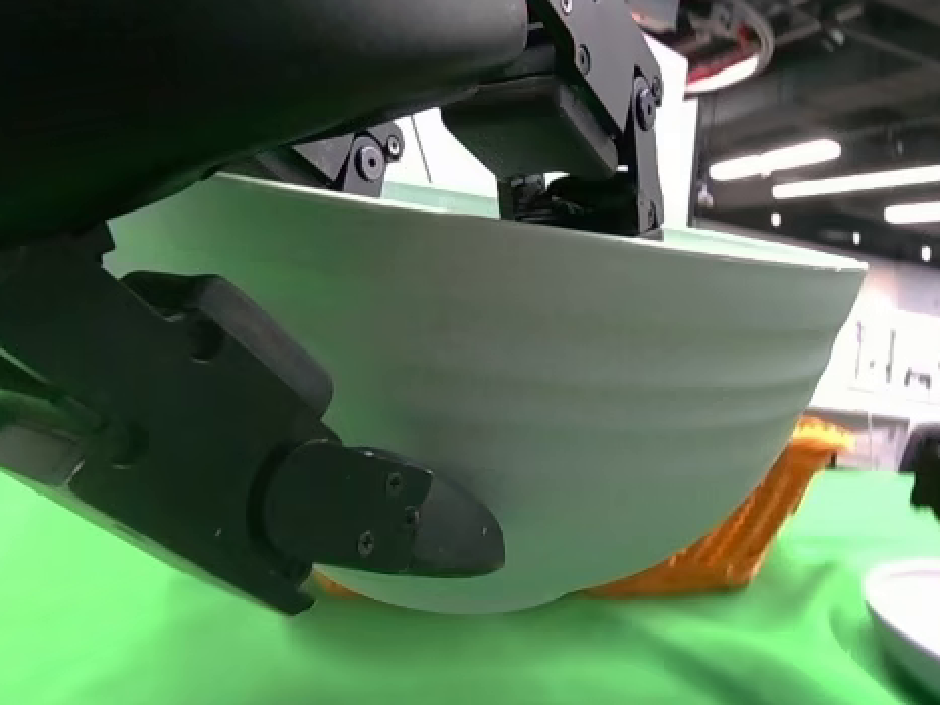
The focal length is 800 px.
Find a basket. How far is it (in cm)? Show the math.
Pixel: (725, 558)
Edges: (656, 595), (851, 439)
Size in the image = √((851 - 656)² + (595 - 439)²) = 250 px
Real size ≈ 12.0 cm
Distance from the camera = focal length × real size / size in the image = 800 × 12.0 / 250 = 38.4 cm
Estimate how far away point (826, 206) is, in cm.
539.1
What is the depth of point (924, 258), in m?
5.33
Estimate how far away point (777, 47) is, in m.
4.56
